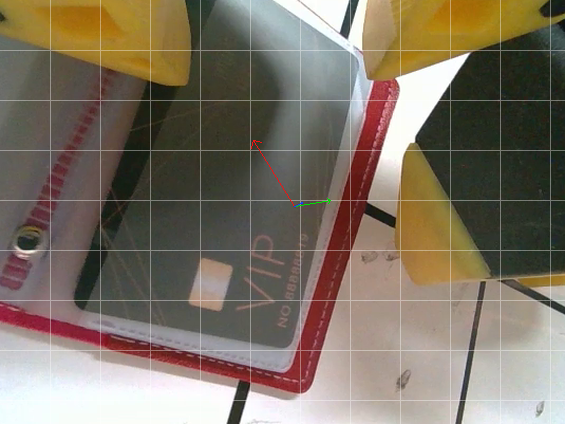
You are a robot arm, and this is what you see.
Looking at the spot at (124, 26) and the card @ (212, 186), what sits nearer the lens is the spot at (124, 26).
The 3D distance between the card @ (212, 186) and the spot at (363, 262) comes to 6 centimetres.
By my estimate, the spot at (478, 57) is 9 centimetres from the camera.
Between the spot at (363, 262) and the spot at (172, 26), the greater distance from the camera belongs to the spot at (363, 262).
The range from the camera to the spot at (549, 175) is 7 centimetres.
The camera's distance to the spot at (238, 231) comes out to 10 centimetres.
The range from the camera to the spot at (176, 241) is 9 centimetres.
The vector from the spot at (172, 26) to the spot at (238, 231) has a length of 5 centimetres.
